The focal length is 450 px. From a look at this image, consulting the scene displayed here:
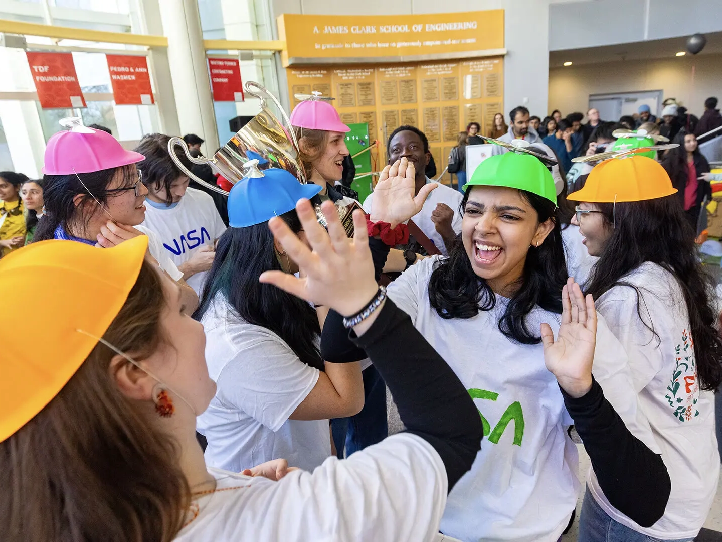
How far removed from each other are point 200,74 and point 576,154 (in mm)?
5833

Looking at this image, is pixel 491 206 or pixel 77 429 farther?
pixel 491 206

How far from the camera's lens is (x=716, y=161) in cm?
684

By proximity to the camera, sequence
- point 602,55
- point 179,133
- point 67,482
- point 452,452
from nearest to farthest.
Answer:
point 67,482
point 452,452
point 179,133
point 602,55

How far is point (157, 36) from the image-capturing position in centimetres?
635

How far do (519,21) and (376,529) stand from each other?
28.4 feet

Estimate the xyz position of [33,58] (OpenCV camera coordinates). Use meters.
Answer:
(-3.69, -2.39, 5.20)

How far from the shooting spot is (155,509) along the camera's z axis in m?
0.61

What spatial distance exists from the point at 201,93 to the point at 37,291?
687cm

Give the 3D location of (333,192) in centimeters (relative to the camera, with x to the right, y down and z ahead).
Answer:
(-15, -43, 249)

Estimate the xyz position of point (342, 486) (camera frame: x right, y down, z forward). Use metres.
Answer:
(-0.03, 0.31, 0.64)

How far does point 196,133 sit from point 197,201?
4682 millimetres

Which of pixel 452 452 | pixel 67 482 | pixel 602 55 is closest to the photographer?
pixel 67 482

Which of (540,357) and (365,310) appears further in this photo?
(540,357)

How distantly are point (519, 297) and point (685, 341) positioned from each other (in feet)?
1.60

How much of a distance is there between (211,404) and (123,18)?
7155 mm

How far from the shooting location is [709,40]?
320 inches

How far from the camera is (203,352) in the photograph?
2.56 feet

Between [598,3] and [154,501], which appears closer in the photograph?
[154,501]

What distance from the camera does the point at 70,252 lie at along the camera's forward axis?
62 cm

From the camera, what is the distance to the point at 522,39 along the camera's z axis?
7.52 metres

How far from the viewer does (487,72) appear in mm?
7661

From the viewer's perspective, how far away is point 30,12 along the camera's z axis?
5569mm
